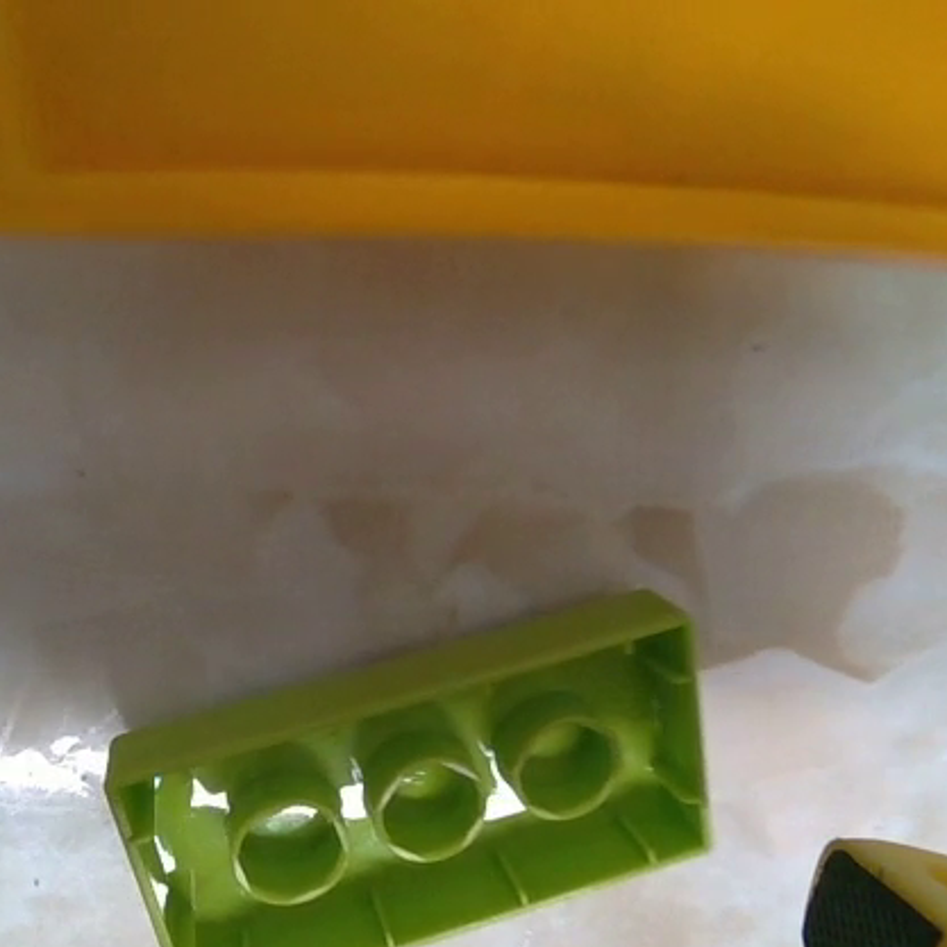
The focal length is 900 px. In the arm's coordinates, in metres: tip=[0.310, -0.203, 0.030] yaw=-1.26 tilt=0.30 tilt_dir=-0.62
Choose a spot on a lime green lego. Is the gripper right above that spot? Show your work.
Lime green lego: at (319, 827)
Spot straight below the gripper: (352, 847)
Error right in the picture ≈ -0.003 m
Error up in the picture ≈ 0.000 m
Picture right, in the arm's axes = (cos(yaw), sin(yaw)) = (cos(-1.26), sin(-1.26)) = (0.306, -0.952)
Picture up, in the arm's axes = (-sin(yaw), cos(yaw)) = (0.952, 0.306)
Move = error right × picture right + error up × picture up = -0.003 × (0.306, -0.952) + 0.000 × (0.952, 0.306) = (-0.001, 0.003) m
Goal = tip + move = (0.310, -0.203) + (-0.001, 0.003) = (0.309, -0.200) m
Length of the move = √((-0.001)² + 0.003²) = 0.003 m
Lined up (within 0.02 m)? 0.003 < 0.02, so yes
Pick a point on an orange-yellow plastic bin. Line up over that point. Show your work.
Orange-yellow plastic bin: at (929, 126)
Spot straight below the gripper: (352, 847)
Error right in the picture ≈ 0.067 m
Error up in the picture ≈ 0.078 m
Picture right, in the arm's axes = (cos(yaw), sin(yaw)) = (cos(-1.26), sin(-1.26)) = (0.306, -0.952)
Picture up, in the arm's axes = (-sin(yaw), cos(yaw)) = (0.952, 0.306)
Move = error right × picture right + error up × picture up = 0.067 × (0.306, -0.952) + 0.078 × (0.952, 0.306) = (0.095, -0.040) m
Goal = tip + move = (0.310, -0.203) + (0.095, -0.040) = (0.405, -0.243) m
Length of the move = √(0.095² + (-0.040)²) = 0.103 m
Lined up before the move (within 0.02 m)? 0.103 ≥ 0.02, so no
